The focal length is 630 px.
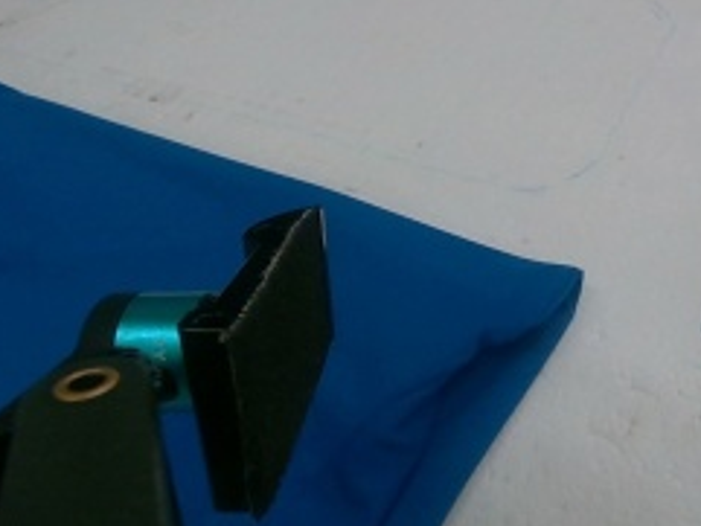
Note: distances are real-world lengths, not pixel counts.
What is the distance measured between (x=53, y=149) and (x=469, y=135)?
0.20 meters

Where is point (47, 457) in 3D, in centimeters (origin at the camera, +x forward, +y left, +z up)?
(6.1, 2.6, -1.7)

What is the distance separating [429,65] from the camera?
32.3 cm

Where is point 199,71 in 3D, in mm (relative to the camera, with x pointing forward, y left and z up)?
(365, 81, 106)

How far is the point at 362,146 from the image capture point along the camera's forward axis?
11.26 inches

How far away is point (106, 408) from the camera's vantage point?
0.07m

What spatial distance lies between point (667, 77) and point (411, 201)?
142 mm

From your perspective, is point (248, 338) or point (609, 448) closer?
point (248, 338)

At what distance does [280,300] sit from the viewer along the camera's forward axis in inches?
3.53

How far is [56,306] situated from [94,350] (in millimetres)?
185

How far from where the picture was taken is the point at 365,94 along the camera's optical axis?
0.32 m

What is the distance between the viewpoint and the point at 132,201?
11.01 inches

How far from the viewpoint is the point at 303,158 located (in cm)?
28.9

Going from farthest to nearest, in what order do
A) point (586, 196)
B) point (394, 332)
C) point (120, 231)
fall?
1. point (120, 231)
2. point (586, 196)
3. point (394, 332)

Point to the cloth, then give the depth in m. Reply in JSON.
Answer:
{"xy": [18, 236], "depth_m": 0.283}

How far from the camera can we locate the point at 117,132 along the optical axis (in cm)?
32.5

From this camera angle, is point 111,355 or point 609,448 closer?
point 111,355

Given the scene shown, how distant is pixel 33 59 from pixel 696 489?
421mm
